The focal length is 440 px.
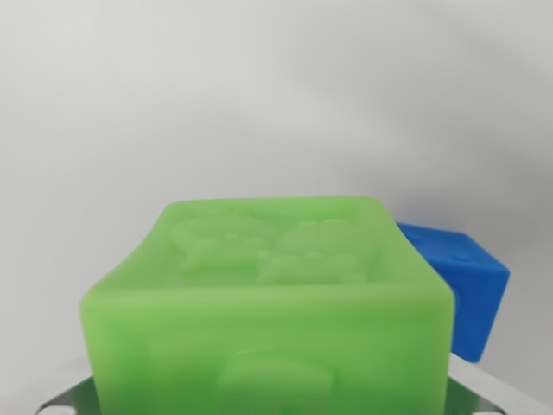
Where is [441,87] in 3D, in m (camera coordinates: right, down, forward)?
(0.086, -0.066, 0.240)

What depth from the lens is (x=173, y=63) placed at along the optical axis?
0.235 metres

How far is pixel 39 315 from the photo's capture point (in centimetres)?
27.5

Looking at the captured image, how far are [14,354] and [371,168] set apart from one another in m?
0.253

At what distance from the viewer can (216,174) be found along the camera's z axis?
0.825ft

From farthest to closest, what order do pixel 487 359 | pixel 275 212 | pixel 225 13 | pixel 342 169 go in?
pixel 487 359 > pixel 342 169 > pixel 225 13 > pixel 275 212

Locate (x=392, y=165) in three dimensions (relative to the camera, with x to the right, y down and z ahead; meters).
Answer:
(0.063, -0.025, 0.251)

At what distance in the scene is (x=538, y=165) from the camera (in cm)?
25.2

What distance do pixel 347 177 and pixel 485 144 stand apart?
0.079 m

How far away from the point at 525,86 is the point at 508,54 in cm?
2.0

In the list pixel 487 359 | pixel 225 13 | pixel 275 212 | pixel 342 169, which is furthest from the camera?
pixel 487 359

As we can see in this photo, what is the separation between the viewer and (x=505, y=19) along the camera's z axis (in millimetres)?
231

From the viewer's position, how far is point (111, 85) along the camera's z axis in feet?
0.779

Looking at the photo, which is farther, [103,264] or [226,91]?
[103,264]

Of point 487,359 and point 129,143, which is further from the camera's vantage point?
point 487,359

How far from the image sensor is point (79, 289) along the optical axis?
0.886 ft

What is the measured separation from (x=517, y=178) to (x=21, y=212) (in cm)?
28.8

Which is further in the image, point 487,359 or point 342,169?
point 487,359

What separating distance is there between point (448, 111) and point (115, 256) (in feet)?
0.690

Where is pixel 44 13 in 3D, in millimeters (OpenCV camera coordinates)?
(-124, -101, 227)

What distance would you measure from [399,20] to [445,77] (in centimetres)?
3.9

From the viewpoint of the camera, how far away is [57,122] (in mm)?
243

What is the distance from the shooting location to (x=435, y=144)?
0.814 ft
